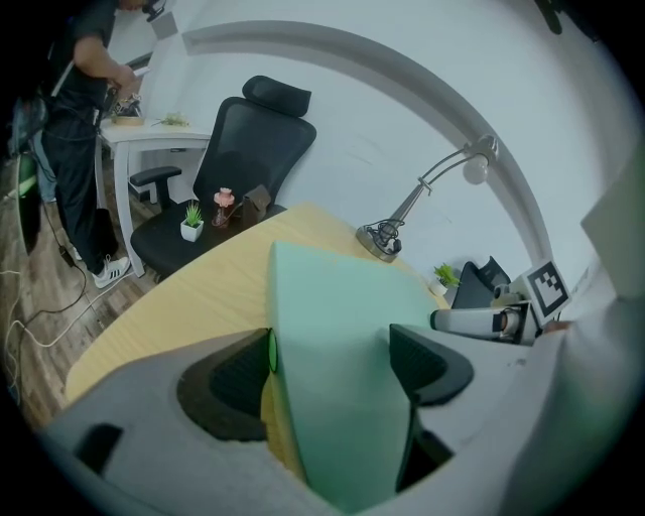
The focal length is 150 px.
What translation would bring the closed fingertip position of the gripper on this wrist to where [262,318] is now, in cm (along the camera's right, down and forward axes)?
(-6.7, 0.6, 1.9)

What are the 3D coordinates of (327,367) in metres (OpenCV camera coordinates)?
(0.000, 0.063, 0.074)

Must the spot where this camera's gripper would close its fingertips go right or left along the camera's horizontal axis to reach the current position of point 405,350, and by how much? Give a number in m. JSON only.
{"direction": "right", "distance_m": 0.038}

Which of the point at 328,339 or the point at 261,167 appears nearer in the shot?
the point at 328,339

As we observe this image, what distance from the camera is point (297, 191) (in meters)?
0.823

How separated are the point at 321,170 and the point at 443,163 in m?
0.655

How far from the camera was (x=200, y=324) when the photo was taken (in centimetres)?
9.4

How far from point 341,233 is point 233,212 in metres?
0.487

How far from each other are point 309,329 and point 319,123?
89.5 centimetres

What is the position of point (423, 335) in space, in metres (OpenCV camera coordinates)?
(0.056, 0.046, 0.072)

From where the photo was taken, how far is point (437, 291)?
0.421 m

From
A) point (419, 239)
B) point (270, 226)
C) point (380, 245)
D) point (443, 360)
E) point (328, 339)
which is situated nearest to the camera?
point (443, 360)

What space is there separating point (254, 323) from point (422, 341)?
0.128m

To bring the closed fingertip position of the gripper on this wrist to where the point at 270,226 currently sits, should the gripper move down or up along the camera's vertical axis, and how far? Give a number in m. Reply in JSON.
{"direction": "up", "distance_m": 0.105}

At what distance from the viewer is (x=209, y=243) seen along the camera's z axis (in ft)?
1.642

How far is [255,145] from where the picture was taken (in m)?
0.591

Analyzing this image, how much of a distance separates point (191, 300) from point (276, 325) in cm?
8.9

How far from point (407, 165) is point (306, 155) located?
1.728 feet

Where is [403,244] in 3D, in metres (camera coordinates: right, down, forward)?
(0.470, -0.065, 0.866)

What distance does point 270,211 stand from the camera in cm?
53.8

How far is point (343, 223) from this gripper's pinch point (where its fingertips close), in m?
0.428

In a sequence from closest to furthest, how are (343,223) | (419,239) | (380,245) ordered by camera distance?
(380,245) < (343,223) < (419,239)

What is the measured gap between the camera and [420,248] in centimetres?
85.5

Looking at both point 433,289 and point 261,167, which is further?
point 261,167

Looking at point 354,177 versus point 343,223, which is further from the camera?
point 354,177

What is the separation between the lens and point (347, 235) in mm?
429

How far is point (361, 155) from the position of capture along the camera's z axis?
67.9 centimetres
